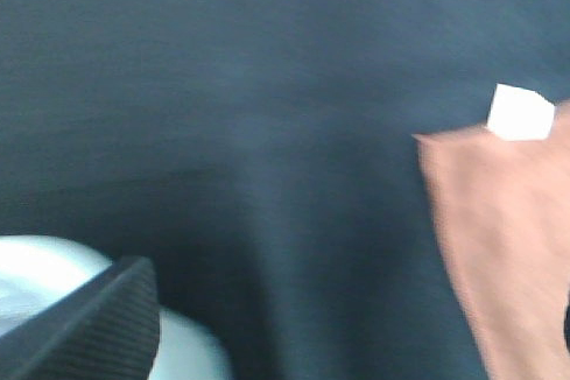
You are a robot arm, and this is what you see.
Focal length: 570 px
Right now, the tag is 32 centimeters from the gripper tips.
